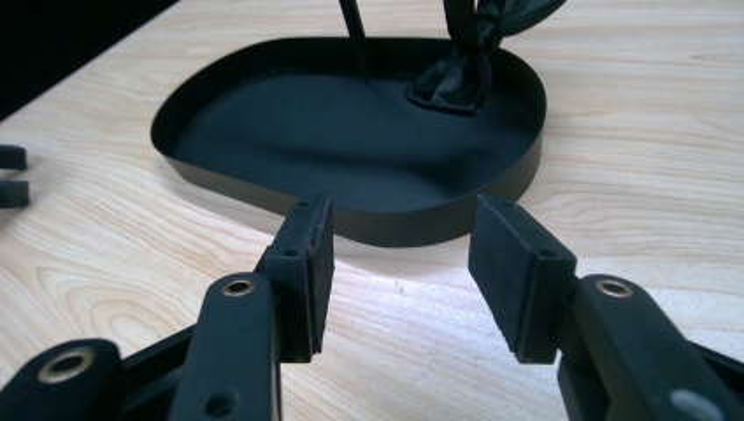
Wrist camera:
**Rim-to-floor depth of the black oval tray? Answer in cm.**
2.7 cm

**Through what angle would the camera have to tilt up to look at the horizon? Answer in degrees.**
47°

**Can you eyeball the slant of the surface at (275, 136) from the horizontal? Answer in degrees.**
1°

